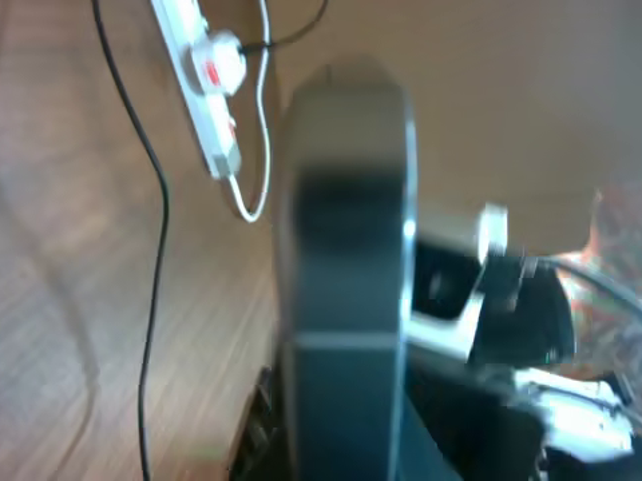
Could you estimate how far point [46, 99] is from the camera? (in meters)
about 0.27 m
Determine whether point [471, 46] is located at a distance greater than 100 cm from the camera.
no
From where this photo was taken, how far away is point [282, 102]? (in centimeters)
about 83 cm
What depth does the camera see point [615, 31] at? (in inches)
about 28 in
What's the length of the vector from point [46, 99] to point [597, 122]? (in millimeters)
about 873 mm
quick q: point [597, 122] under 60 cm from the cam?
no
